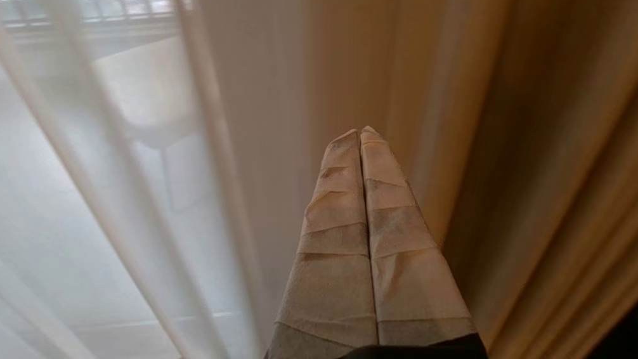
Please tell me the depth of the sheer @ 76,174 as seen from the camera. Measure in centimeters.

63 cm

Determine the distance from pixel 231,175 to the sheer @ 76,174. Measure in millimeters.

233 mm

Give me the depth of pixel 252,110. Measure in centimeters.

57 cm

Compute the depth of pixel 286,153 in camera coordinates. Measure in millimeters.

627 mm

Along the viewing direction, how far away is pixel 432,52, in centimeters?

49 cm

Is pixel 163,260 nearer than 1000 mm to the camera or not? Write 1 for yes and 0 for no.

1

